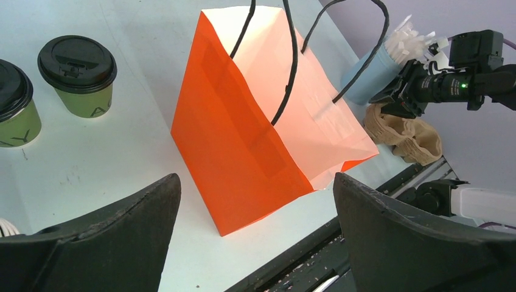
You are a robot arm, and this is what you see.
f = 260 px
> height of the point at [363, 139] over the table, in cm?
26.6 centimeters
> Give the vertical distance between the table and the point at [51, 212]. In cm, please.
0.0 centimeters
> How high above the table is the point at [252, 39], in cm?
25.9 centimeters
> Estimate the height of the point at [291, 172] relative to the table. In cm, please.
25.8 centimeters
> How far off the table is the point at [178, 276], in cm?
0.0 centimeters
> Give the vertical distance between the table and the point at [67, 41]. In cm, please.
11.7 centimeters
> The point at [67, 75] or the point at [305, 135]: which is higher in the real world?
The point at [305, 135]
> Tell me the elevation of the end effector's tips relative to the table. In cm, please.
31.8 centimeters
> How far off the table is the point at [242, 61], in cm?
25.5 centimeters
